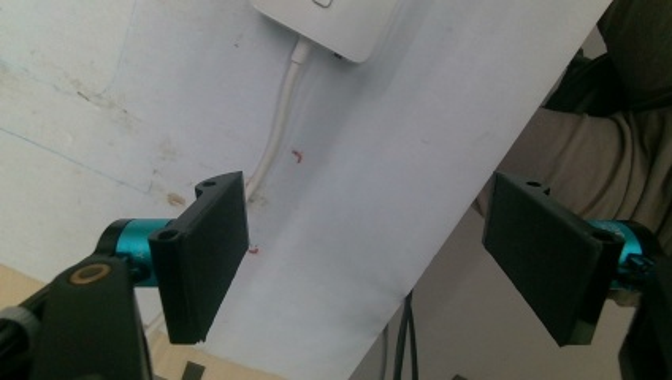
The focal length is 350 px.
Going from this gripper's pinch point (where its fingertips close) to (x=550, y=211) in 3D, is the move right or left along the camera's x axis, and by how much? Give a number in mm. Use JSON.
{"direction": "right", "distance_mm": 41}

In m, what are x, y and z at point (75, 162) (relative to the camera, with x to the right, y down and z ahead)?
(-0.218, -0.023, 0.285)

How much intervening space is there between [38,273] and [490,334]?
1.15m

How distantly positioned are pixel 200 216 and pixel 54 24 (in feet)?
0.91

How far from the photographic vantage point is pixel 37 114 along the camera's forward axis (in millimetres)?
273

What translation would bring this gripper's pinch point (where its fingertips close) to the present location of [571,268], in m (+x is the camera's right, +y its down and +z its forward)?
(0.042, 0.015, -0.037)

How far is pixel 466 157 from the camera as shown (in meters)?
0.27

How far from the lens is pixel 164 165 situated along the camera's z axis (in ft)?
0.93

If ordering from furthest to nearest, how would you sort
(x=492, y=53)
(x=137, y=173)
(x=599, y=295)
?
(x=137, y=173) > (x=492, y=53) > (x=599, y=295)

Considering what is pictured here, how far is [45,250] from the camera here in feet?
1.03

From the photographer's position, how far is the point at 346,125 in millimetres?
268

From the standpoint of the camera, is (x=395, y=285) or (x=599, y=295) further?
(x=395, y=285)

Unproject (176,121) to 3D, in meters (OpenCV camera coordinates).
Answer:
(-0.126, -0.055, 0.271)

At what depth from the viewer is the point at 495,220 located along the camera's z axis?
11.4 centimetres

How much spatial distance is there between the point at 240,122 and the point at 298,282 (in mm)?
151

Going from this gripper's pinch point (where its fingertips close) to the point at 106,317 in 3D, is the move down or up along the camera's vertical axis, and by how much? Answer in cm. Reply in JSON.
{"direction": "down", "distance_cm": 1.8}

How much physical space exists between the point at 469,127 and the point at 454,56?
54mm

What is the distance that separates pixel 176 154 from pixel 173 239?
235 millimetres

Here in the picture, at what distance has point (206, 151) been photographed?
10.96 inches

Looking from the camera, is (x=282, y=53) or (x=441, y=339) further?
(x=441, y=339)

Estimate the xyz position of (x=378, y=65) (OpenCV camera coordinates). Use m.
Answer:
(0.031, -0.092, 0.253)

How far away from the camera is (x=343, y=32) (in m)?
0.22

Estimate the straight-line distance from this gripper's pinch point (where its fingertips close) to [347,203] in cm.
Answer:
17.7

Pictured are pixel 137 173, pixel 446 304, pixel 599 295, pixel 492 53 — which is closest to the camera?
pixel 599 295

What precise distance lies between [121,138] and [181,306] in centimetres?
25.6

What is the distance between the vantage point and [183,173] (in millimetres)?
285
